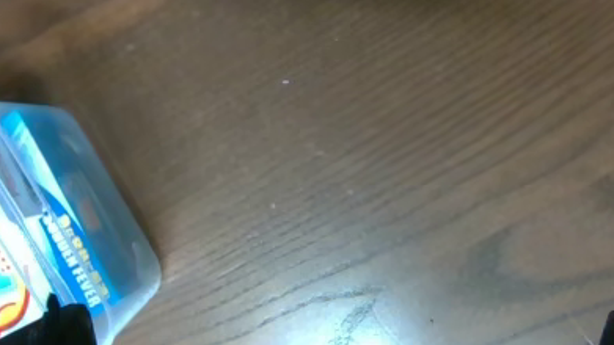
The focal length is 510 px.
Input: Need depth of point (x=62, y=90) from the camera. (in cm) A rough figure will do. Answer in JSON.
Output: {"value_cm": 27}
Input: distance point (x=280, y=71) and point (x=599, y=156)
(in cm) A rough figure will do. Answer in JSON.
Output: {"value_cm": 17}
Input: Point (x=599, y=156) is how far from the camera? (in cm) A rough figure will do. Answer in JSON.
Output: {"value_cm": 24}
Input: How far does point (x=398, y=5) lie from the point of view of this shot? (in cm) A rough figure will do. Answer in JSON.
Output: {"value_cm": 25}
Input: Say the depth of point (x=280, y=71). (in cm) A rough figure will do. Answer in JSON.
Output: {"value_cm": 26}
